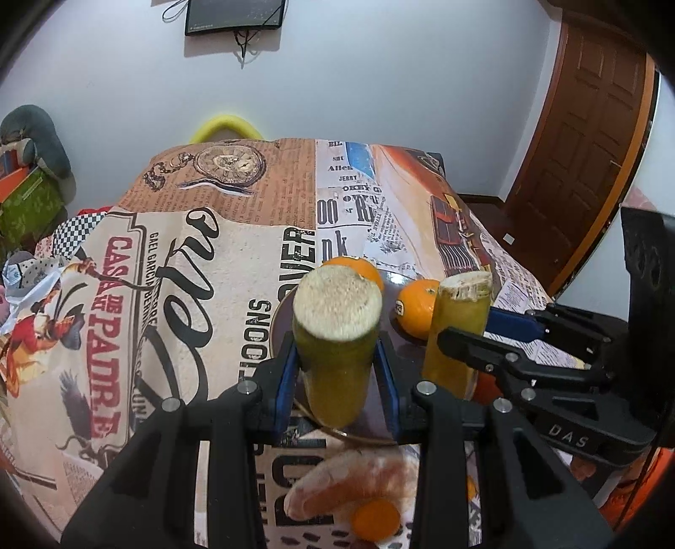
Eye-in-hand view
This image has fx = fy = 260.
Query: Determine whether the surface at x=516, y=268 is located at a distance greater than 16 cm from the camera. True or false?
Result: true
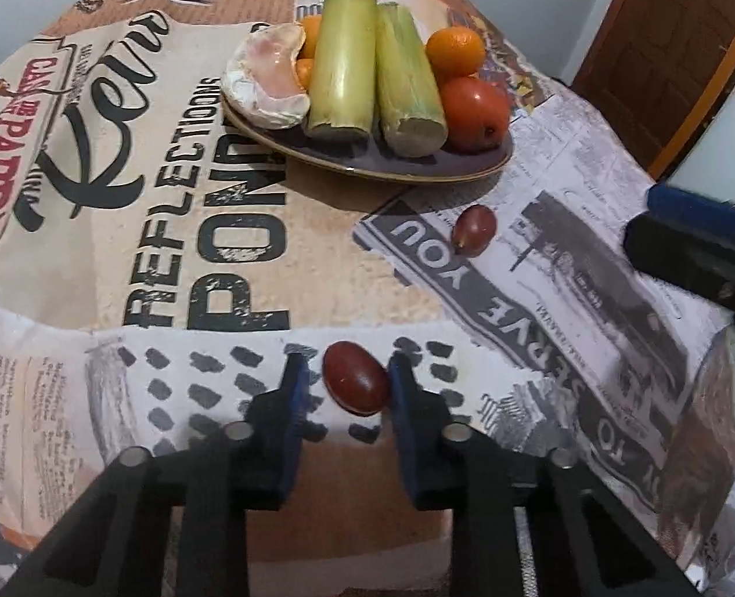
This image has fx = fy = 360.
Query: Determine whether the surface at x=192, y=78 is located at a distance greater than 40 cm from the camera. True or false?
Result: false
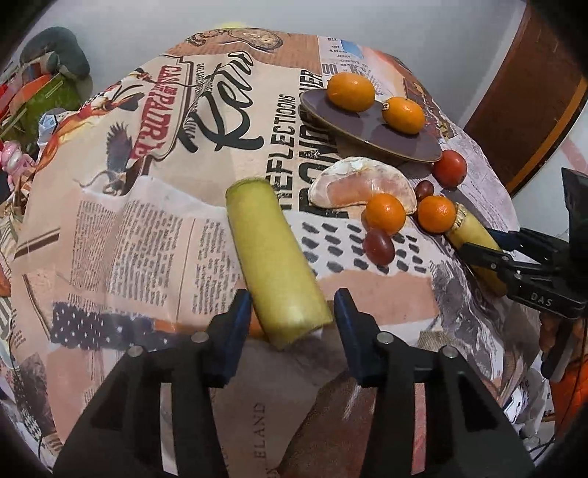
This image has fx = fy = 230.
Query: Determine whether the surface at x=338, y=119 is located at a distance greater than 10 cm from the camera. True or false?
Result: true
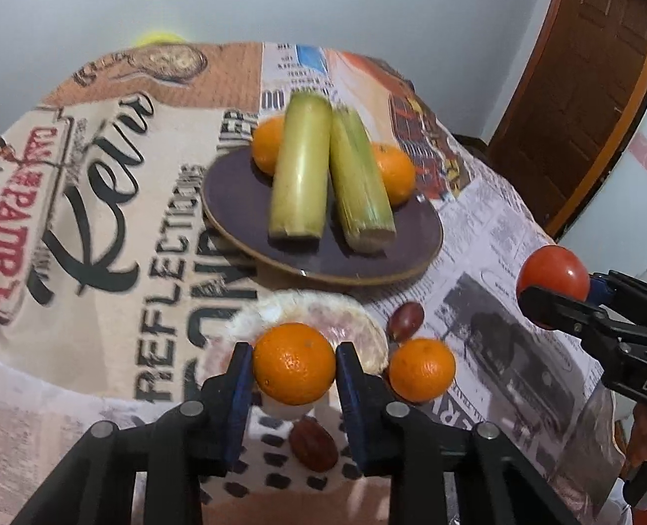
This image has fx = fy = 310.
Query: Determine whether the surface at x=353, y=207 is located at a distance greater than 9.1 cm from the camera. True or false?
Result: true
